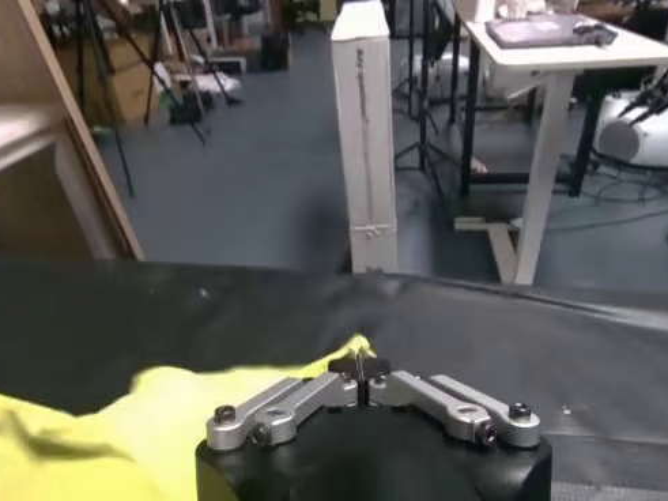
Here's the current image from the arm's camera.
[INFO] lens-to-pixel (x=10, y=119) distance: 1.00 m
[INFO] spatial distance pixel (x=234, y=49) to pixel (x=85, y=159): 4.37 m
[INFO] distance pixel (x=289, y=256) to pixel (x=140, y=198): 1.08 m
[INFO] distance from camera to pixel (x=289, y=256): 1.86 m
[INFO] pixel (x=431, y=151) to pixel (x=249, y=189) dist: 1.05 m
